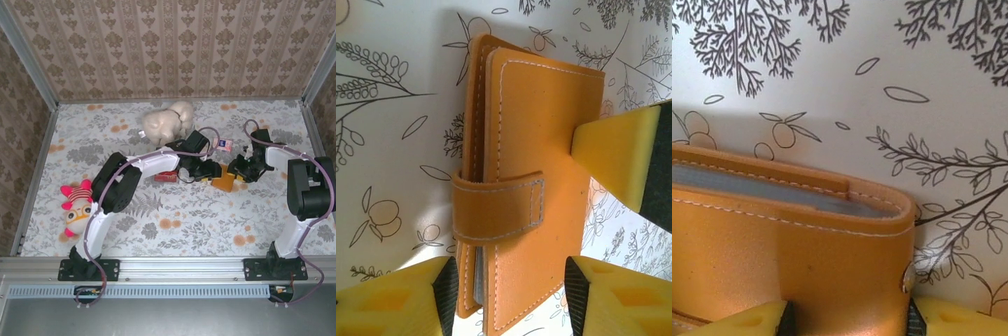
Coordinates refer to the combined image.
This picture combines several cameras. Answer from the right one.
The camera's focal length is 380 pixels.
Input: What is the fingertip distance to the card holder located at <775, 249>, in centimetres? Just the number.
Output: 2.6
